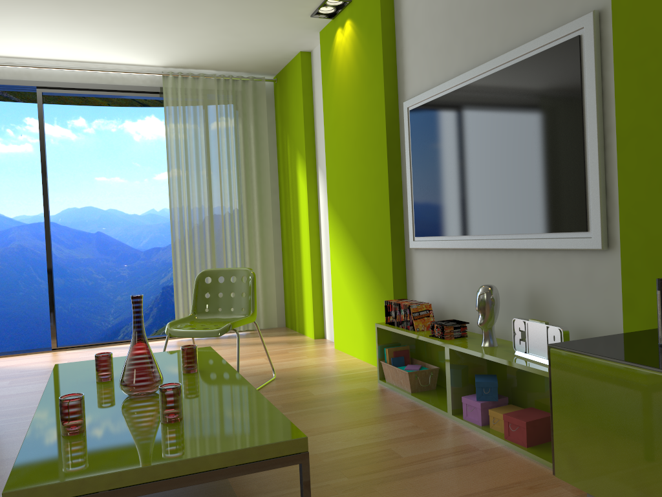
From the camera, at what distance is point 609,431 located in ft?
5.09

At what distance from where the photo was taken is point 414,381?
3.29 meters

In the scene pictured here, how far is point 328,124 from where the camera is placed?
4673 millimetres

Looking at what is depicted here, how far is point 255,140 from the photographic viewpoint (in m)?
5.82

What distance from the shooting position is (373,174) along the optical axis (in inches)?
156

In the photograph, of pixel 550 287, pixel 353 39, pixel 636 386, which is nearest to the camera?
pixel 636 386

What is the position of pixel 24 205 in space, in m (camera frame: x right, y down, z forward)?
(-5.68, -0.80, 10.64)

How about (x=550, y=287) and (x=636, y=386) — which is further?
(x=550, y=287)

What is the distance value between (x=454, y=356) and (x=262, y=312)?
3.27 meters

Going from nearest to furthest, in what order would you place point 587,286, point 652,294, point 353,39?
point 652,294 → point 587,286 → point 353,39

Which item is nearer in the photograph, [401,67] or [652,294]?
[652,294]

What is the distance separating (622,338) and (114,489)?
156cm

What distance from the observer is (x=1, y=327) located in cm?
1045

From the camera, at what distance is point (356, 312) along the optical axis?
4352 millimetres

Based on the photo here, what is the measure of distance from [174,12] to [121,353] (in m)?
2.86

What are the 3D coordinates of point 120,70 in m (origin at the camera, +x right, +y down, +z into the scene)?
(-1.97, -1.66, 5.36)

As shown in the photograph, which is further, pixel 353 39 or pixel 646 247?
pixel 353 39

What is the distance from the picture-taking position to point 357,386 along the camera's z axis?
141 inches

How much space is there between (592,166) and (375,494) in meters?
1.52

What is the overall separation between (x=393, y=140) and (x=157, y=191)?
8.65m

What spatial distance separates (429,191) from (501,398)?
128cm

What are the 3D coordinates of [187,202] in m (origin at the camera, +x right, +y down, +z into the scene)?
(-1.40, -0.45, 5.59)

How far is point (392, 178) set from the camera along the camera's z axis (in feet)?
12.4
